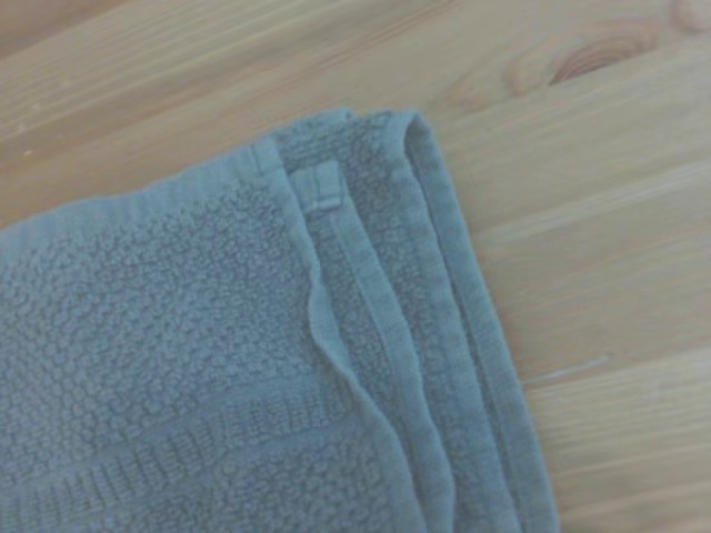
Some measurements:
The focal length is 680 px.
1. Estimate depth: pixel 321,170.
23.7 cm
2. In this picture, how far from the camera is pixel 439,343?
21.7 cm
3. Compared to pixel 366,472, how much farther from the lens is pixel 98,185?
6.0 cm
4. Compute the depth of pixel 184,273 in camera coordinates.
24.6 cm
